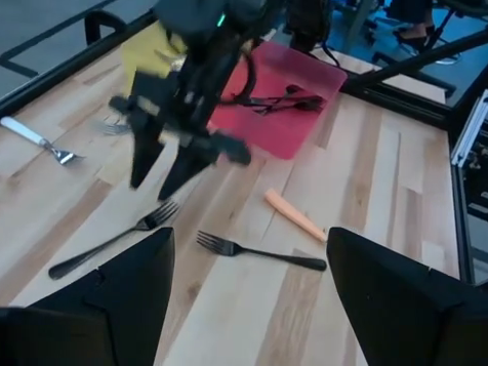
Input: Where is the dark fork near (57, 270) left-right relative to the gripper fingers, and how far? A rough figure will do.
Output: Left by 20 cm
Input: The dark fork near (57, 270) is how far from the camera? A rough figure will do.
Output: About 38 cm
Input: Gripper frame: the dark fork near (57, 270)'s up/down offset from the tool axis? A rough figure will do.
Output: Down by 17 cm
